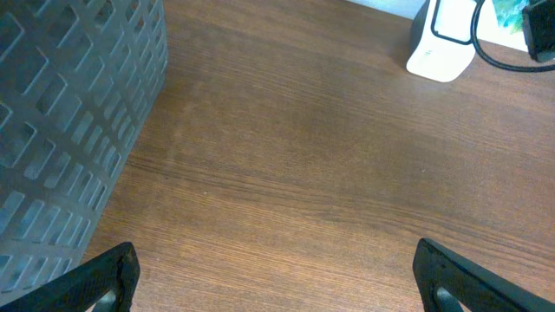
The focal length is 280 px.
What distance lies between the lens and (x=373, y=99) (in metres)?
0.456

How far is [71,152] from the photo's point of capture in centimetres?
21.8

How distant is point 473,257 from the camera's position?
0.377 metres

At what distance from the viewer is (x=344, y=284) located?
0.341 metres

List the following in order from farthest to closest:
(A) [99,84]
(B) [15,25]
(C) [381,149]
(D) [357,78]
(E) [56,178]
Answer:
(D) [357,78] → (C) [381,149] → (A) [99,84] → (E) [56,178] → (B) [15,25]

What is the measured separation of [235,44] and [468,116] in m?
0.409

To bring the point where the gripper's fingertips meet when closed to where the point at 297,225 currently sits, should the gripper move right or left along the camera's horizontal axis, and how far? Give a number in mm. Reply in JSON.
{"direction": "right", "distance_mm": 26}

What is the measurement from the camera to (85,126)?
22.7cm

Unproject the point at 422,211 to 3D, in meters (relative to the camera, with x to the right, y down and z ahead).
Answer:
(0.203, 0.076, 0.393)

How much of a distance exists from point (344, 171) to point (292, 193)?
0.084m

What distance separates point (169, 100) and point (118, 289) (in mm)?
358

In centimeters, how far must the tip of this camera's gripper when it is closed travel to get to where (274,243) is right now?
26.3

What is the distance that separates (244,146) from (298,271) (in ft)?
0.582

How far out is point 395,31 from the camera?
52.5 centimetres

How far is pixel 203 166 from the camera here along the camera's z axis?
37.3 cm

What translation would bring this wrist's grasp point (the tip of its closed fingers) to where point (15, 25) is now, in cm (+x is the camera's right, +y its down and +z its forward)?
(-12.8, -9.8, 4.2)

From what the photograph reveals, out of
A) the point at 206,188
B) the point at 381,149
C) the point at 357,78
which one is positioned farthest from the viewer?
the point at 357,78

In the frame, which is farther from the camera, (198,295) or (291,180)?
(291,180)

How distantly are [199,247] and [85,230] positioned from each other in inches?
4.71

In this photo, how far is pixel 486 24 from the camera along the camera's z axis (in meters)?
0.528

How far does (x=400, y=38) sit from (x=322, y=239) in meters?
0.402

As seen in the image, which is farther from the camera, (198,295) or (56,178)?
(198,295)

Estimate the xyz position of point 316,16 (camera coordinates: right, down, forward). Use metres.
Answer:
(0.069, -0.255, 0.511)

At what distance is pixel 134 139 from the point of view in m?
0.360

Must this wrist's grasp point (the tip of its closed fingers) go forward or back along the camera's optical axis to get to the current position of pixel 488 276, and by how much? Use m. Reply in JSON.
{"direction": "back", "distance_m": 0.025}

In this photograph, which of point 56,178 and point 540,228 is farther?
point 540,228

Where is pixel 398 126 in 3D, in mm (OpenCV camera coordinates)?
(189, -47, 442)
